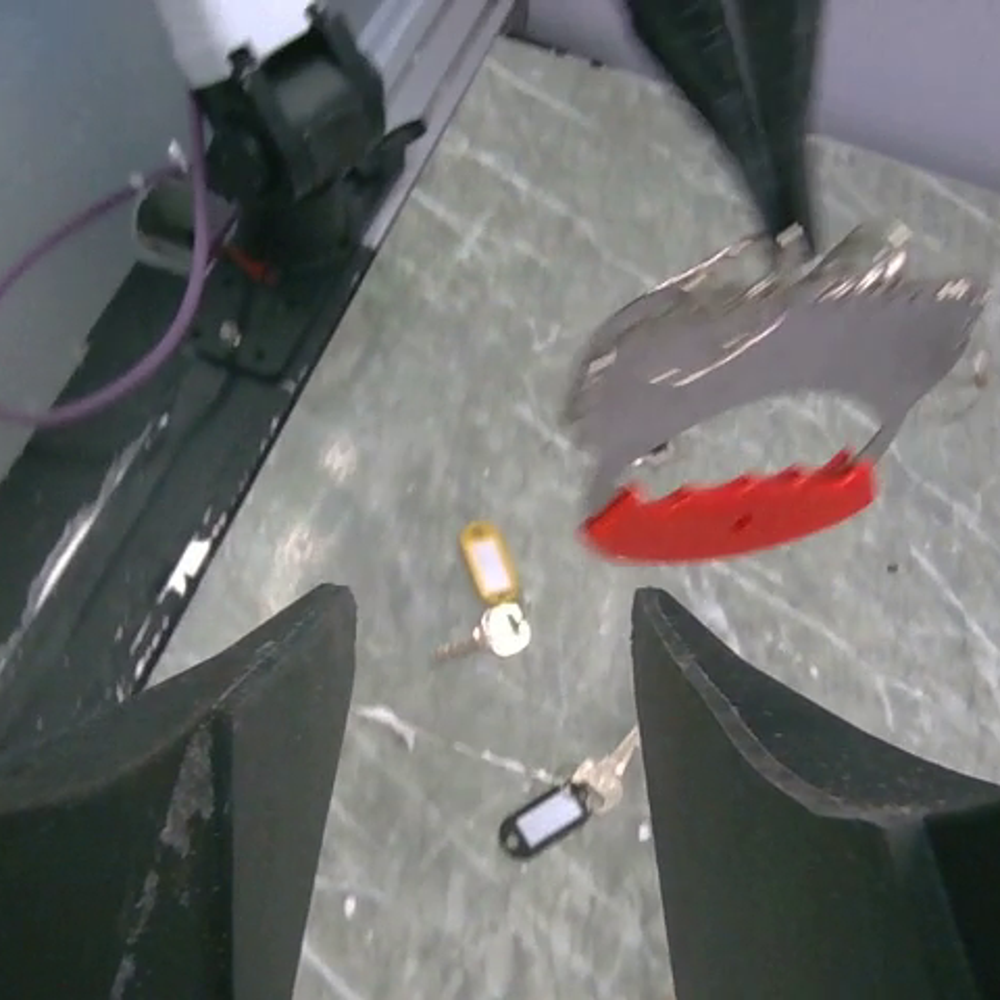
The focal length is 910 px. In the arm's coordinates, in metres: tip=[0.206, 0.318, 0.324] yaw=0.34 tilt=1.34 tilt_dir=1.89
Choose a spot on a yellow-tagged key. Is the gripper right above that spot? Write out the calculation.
Yellow-tagged key: at (484, 546)
Where the gripper would land: (443, 836)
Gap right in the picture ≈ 0.015 m
Gap up in the picture ≈ 0.148 m
Picture right, in the arm's axes = (cos(yaw), sin(yaw)) = (cos(0.34), sin(0.34)) = (0.943, 0.333)
Picture up, in the arm's axes = (-sin(yaw), cos(yaw)) = (-0.333, 0.943)
Move = gap right × picture right + gap up × picture up = 0.015 × (0.943, 0.333) + 0.148 × (-0.333, 0.943) = (-0.035, 0.145) m
New position = tip + move = (0.206, 0.318) + (-0.035, 0.145) = (0.171, 0.463) m
Length of the move = √((-0.035)² + 0.145²) = 0.149 m
Lined up (within 0.02 m)? 0.149 ≥ 0.02, so no
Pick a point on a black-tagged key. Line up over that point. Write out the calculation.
Black-tagged key: at (559, 811)
Where the gripper would land: (443, 836)
Gap right in the picture ≈ 0.055 m
Gap up in the picture ≈ 0.011 m
Picture right, in the arm's axes = (cos(yaw), sin(yaw)) = (cos(0.34), sin(0.34)) = (0.943, 0.333)
Picture up, in the arm's axes = (-sin(yaw), cos(yaw)) = (-0.333, 0.943)
Move = gap right × picture right + gap up × picture up = 0.055 × (0.943, 0.333) + 0.011 × (-0.333, 0.943) = (0.048, 0.029) m
New position = tip + move = (0.206, 0.318) + (0.048, 0.029) = (0.254, 0.347) m
Length of the move = √(0.048² + 0.029²) = 0.056 m
Lined up to begin with (within 0.02 m)? 0.056 ≥ 0.02, so no
